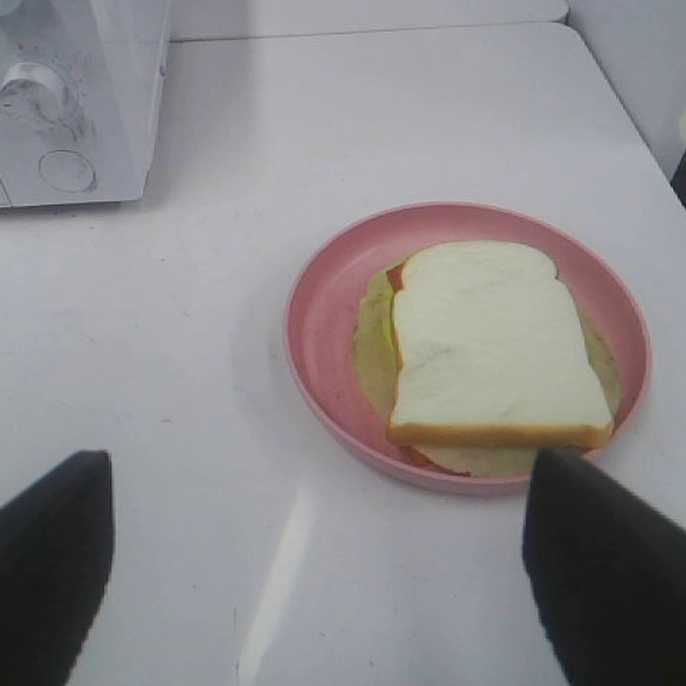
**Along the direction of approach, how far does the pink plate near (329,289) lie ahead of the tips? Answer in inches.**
13.2 in.

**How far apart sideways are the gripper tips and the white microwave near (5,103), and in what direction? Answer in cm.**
18.1 cm left.

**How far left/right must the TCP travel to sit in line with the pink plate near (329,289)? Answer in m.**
0.012 m right.

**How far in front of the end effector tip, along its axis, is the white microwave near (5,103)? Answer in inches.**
13.7 in.

